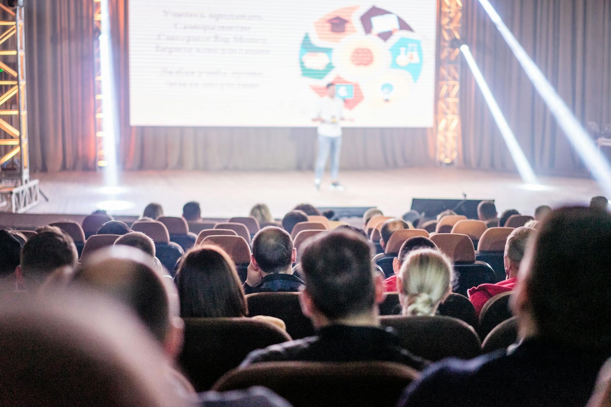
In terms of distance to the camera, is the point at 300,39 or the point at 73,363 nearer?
the point at 73,363

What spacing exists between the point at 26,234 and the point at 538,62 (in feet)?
34.5

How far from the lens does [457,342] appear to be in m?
1.66

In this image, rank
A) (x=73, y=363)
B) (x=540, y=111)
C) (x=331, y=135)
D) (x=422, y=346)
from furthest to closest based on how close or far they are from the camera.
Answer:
(x=540, y=111) → (x=331, y=135) → (x=422, y=346) → (x=73, y=363)

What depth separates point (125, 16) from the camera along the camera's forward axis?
10250 millimetres

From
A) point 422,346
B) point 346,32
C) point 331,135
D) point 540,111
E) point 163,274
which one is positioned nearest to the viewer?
point 422,346

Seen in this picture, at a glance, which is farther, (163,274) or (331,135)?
(331,135)

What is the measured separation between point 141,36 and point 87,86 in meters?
1.41

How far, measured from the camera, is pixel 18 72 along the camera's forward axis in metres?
7.31

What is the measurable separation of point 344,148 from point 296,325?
9.64 metres

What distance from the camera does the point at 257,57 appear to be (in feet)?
32.3

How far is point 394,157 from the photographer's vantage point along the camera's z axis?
11.9 m

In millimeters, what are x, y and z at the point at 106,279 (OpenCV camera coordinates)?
(-266, 102, 839)

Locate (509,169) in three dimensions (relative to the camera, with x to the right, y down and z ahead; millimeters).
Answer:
(3851, -633, 11836)

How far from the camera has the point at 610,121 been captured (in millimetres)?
11953

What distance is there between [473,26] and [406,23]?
2046 millimetres

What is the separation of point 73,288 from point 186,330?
753 mm

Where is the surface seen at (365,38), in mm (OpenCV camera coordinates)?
(978, -2690, 10195)

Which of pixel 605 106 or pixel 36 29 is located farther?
pixel 605 106

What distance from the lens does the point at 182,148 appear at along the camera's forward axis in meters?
10.9

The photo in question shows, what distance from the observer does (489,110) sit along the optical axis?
11953 millimetres

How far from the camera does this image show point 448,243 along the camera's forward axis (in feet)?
11.2

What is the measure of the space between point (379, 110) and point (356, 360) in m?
9.47
